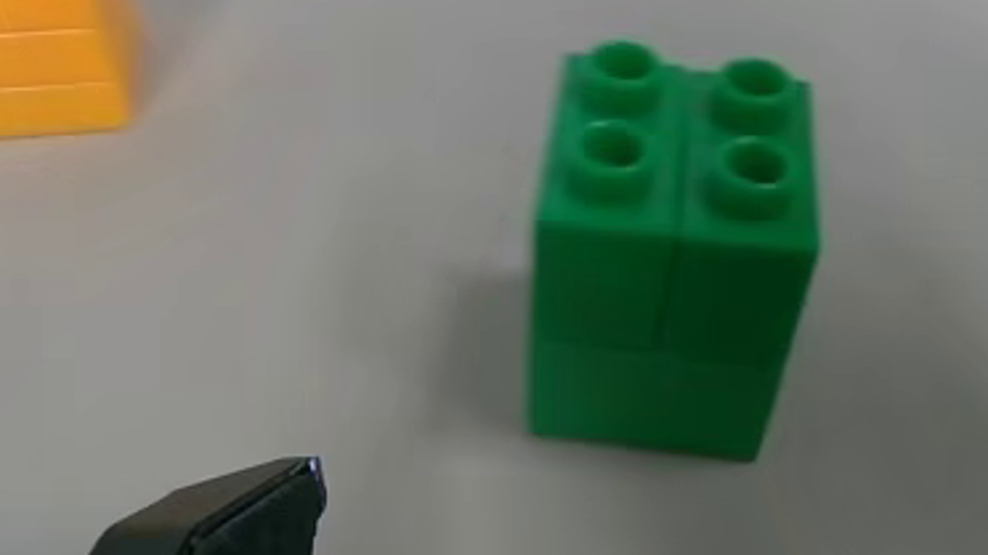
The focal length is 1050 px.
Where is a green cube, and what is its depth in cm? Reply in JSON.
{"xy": [617, 142], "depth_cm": 12.0}
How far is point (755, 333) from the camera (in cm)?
12.3
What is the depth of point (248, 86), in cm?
19.4
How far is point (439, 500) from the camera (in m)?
0.14
